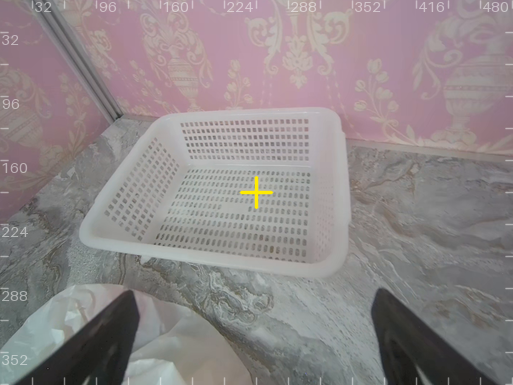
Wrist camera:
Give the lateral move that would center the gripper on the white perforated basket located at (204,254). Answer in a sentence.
My estimate is 0.051 m left.

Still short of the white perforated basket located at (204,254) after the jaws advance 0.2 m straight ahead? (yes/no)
No.

